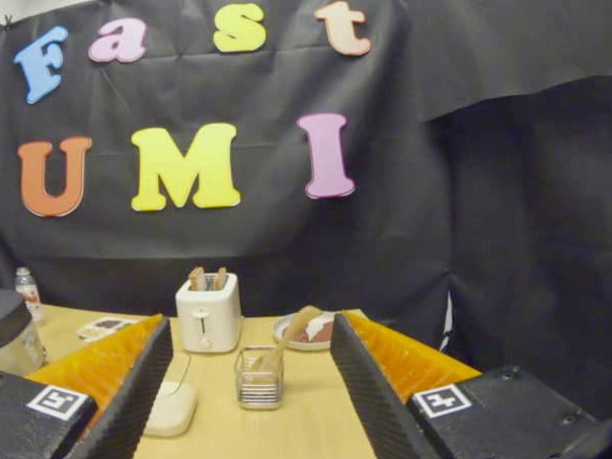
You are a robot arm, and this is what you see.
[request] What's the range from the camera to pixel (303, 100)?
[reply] It's about 1052 millimetres away.
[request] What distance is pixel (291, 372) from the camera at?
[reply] Around 591 millimetres.
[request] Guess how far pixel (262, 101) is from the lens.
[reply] Depth: 1034 millimetres.
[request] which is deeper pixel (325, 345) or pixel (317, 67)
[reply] Pixel (317, 67) is farther.
